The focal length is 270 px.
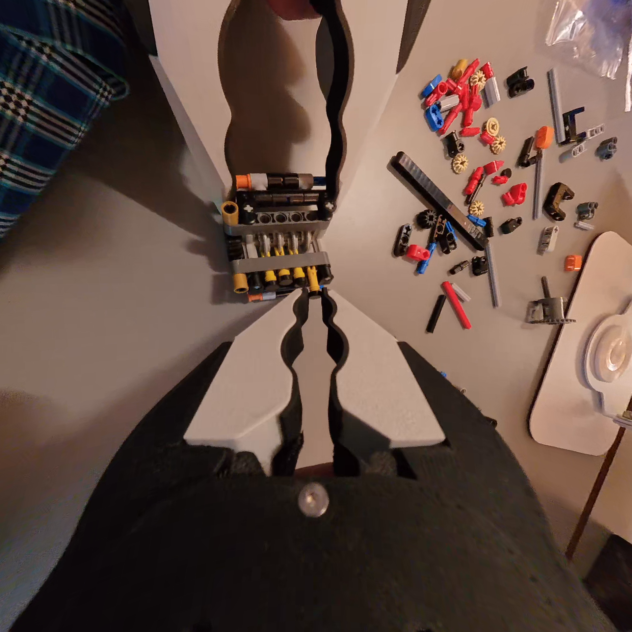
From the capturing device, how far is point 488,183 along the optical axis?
0.212 meters

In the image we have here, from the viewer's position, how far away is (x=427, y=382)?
79 millimetres

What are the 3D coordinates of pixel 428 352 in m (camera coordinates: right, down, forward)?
(0.091, 0.029, 0.214)

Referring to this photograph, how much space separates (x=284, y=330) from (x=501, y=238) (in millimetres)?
221

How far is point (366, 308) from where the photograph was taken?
19.0cm

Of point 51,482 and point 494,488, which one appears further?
point 51,482

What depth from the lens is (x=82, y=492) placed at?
0.475 feet

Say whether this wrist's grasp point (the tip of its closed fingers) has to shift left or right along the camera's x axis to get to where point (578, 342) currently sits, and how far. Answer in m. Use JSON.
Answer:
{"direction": "right", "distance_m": 0.270}

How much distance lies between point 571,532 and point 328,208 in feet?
1.578

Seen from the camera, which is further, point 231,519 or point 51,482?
point 51,482

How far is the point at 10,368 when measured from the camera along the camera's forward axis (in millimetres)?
128

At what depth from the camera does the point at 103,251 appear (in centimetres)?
13.5

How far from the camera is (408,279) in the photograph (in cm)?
19.9

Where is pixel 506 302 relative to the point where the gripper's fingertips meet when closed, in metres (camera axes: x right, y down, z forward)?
(0.169, 0.002, 0.084)

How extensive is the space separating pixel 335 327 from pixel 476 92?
21.5 centimetres

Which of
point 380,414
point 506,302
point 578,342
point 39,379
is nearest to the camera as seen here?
point 380,414

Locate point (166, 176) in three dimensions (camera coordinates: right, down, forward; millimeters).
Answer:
(-79, -73, 140)

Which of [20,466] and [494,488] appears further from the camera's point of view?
[20,466]

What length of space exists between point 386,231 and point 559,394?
0.261m

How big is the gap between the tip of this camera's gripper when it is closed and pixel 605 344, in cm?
32.6

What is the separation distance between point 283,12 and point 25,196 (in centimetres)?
13.3

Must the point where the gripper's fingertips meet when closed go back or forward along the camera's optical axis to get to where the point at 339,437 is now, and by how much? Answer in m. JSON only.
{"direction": "back", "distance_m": 0.076}

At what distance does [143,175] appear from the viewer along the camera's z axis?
136mm

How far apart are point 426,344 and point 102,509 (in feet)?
0.680

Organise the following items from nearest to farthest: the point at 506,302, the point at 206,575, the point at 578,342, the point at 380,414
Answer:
the point at 206,575 → the point at 380,414 → the point at 506,302 → the point at 578,342

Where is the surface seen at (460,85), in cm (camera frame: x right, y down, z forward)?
(10.1, -16.0, 18.4)

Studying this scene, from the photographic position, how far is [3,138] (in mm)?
85
